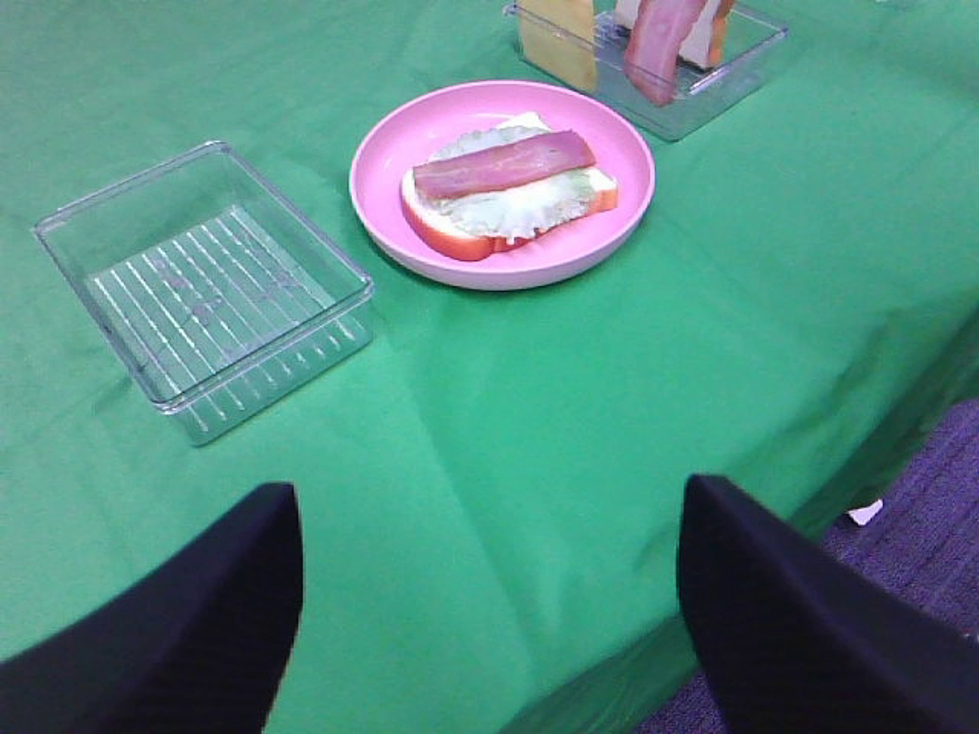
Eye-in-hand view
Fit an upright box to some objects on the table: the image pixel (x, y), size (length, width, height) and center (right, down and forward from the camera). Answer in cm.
- clear plastic basket: [219, 297]; [19.3, 13.3, 5.1]; [-17.3, -5.5, 46.7] cm

